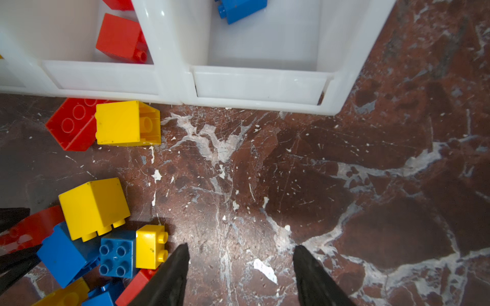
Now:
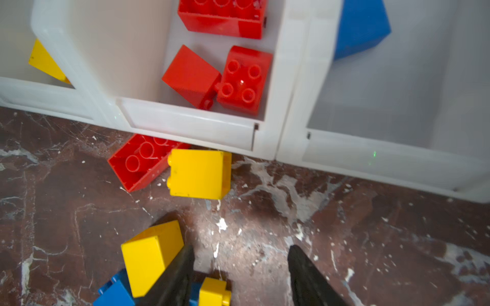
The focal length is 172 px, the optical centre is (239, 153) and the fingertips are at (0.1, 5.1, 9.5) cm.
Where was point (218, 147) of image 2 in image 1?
[135, 97]
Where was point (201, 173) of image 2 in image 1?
[121, 121]
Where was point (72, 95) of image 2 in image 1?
[3, 66]
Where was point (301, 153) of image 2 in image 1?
[193, 88]
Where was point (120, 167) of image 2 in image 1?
[57, 130]
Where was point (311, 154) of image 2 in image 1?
[201, 88]
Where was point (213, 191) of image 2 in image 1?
[133, 135]
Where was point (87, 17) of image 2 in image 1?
out of view
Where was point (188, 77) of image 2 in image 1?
[115, 40]
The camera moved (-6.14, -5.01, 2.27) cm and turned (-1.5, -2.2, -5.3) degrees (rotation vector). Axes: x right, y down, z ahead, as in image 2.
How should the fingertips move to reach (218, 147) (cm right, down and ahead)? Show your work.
Same point in image 1: (135, 97)
Lens distortion: small
Without the rotation = (135, 97) rotated by (1.5, 2.2, 5.3) degrees = (149, 84)
Disparity in x = 149 - 218 = -69 px
Pixels from centre = 149 - 239 = -90 px
Depth = (focal length * move right - pixels from centre * move ahead) / disparity = (172 * (-6.14) - (-90) * 2.27) / (-69) = (-1056.08 - (-204.3)) / (-69) = -851.78 / (-69) = 12.3 cm
Right of the camera = (x - centre x) * depth / focal length = (218 - 239) * 12.3 / 172 = -1.5 cm
Down from the camera = (y - centre y) * depth / focal length = (147 - 153) * 12.3 / 172 = -0.4 cm
Offset = (right, down, depth) - fingertips = (-1.5, -0.4, 12.3) - (0.1, 5.1, 9.5) = (-1.6, -5.5, 2.8) cm
Between the fingers? no
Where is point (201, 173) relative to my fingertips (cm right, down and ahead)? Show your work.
Same point in image 1: (121, 121)
Lens distortion: small
Without the rotation = (121, 121) rotated by (1.5, 2.2, 5.3) degrees = (133, 107)
Disparity in x = 133 - 201 = -68 px
Pixels from centre = 133 - 239 = -106 px
Depth = (focal length * move right - pixels from centre * move ahead) / disparity = (172 * (-6.14) - (-106) * 2.27) / (-68) = (-1056.08 - (-240.62)) / (-68) = -815.46 / (-68) = 12.0 cm
Right of the camera = (x - centre x) * depth / focal length = (201 - 239) * 12.0 / 172 = -2.7 cm
Down from the camera = (y - centre y) * depth / focal length = (173 - 153) * 12.0 / 172 = 1.4 cm
Offset = (right, down, depth) - fingertips = (-2.7, 1.4, 12.0) - (0.1, 5.1, 9.5) = (-2.8, -3.7, 2.5) cm
Between the fingers? no
